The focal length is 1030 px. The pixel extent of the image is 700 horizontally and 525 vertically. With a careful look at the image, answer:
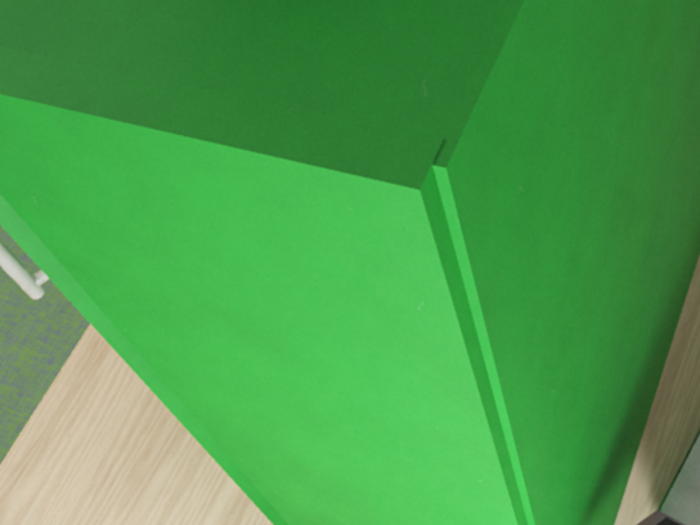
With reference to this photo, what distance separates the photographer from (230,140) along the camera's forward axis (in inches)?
10.37

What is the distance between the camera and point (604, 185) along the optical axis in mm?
420

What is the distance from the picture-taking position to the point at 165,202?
1.012 feet

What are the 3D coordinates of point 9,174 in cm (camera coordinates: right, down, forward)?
(-11.0, -2.8, 34.1)

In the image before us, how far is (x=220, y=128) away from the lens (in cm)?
26.7

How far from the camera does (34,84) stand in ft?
0.956

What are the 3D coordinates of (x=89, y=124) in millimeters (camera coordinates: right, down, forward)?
(-71, -38, 285)

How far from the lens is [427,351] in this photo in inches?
12.67

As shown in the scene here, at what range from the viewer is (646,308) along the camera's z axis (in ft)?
2.072

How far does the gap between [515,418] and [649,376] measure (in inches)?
15.41

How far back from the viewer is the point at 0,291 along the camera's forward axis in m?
1.902

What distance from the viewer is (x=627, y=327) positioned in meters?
0.576

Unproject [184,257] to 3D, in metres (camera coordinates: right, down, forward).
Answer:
(-0.054, -0.001, 0.339)
